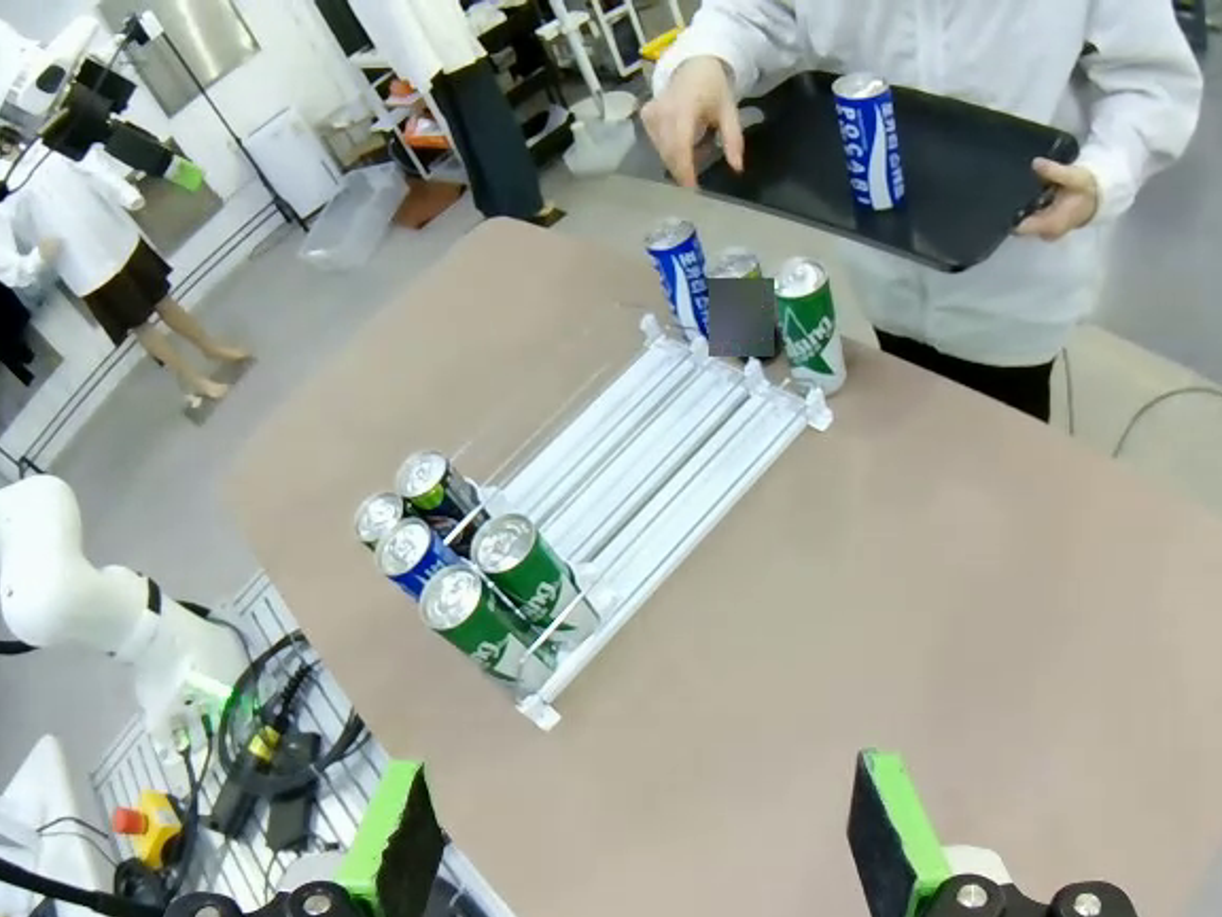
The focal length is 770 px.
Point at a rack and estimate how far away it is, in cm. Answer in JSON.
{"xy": [643, 472], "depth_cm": 72.4}
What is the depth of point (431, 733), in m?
0.65
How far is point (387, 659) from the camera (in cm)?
70.8
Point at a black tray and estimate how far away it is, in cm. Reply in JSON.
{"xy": [968, 153], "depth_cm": 58.1}
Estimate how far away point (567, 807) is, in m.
0.57
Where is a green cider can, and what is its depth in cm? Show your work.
Pixel: (809, 323)
Edge pixels: (782, 332), (836, 321)
Size in the image = sqrt((836 - 782)^2 + (332 - 321)^2) = 55 px
Actual size: about 4.9 cm
Depth = focal length * actual size / size in the image = 770 * 4.9 / 55 = 68.6 cm
